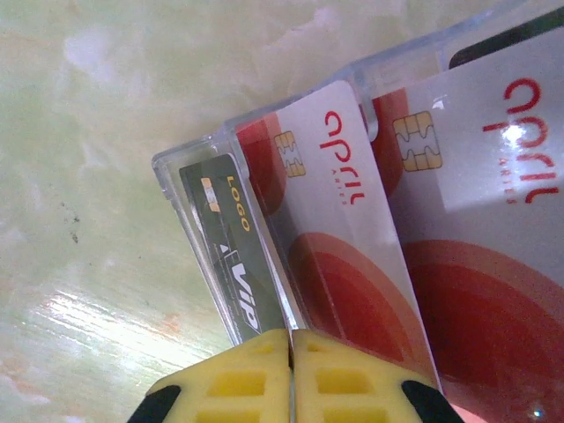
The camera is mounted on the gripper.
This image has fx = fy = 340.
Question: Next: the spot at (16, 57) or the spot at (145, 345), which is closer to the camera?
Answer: Should be the spot at (16, 57).

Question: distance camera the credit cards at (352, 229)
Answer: Approximately 72mm.

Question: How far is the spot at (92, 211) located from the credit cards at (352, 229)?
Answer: I get 106mm.

